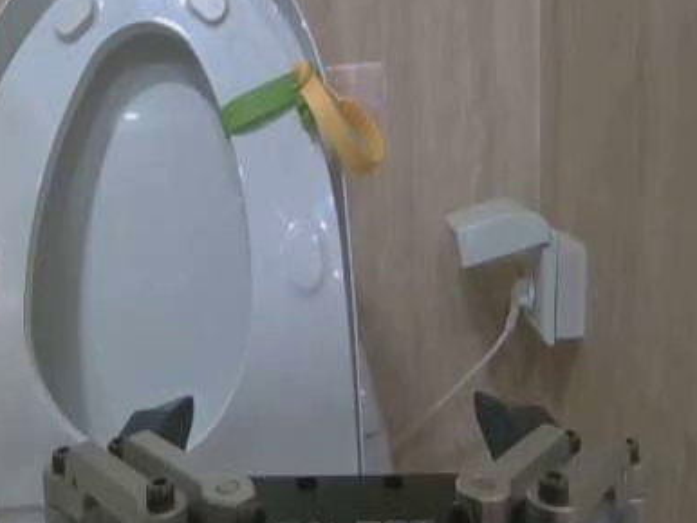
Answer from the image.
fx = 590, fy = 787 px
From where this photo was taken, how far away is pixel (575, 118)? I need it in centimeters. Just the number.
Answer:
79.5
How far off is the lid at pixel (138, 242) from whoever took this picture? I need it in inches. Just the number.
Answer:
21.3
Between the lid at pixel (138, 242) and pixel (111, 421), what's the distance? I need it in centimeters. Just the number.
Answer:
12.7
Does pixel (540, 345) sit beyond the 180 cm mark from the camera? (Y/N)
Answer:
N.
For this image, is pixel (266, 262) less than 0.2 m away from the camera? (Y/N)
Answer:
N.
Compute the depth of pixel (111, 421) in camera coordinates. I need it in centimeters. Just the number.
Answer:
53.5
